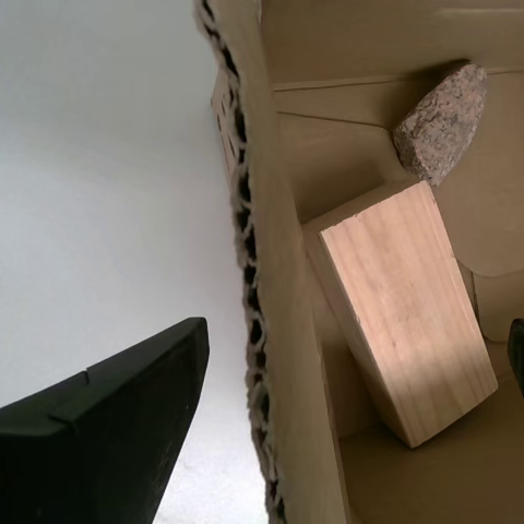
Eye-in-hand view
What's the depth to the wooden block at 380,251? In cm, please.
19.6 cm.
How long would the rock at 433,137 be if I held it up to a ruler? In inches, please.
2.5 in.
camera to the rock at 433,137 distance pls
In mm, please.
223 mm.
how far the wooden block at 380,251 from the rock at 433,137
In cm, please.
7.2 cm.
